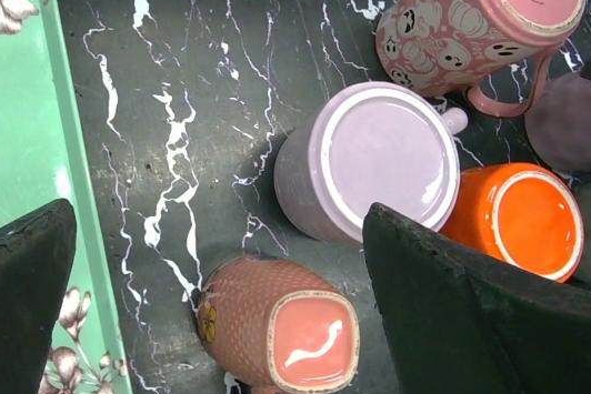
Would a sideways shift to the camera's right take the gripper away from or toward the base-up lilac mug near (370, 153)?
Options: toward | away from
Answer: toward
Which is nearer to bumping into the bottom border of the picture: the pink mug near (491, 12) or the base-up lilac mug near (370, 153)?
Options: the pink mug | the base-up lilac mug
Answer: the base-up lilac mug
Which of the base-up lilac mug near (370, 153) or the terracotta mug near (278, 322) survives longer if the picture is cropped upward from its bottom?
Options: the base-up lilac mug | the terracotta mug
Answer: the base-up lilac mug
If the photo were rotated a quarter turn counterclockwise, would the pink mug near (491, 12) end up nearer the top or bottom?
Options: top | bottom
Answer: top
Pushing the pink mug near (491, 12) leftward: does that bring it nearer the image centre?
Options: yes | no
Answer: yes
If this image were rotated 180 degrees, on which side of the base-up lilac mug near (370, 153) would the terracotta mug near (278, 322) be, right or left?
Options: left | right
Answer: right
